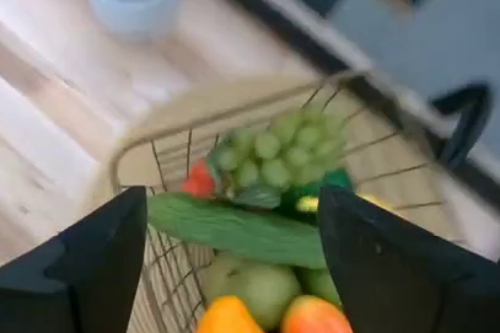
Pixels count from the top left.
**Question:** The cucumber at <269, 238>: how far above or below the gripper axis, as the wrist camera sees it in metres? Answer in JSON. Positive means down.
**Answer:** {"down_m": 0.122}

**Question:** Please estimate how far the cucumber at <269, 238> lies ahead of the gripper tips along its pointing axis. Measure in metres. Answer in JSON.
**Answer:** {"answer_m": 0.155}

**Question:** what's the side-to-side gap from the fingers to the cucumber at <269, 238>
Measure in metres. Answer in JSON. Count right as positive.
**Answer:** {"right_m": 0.045}

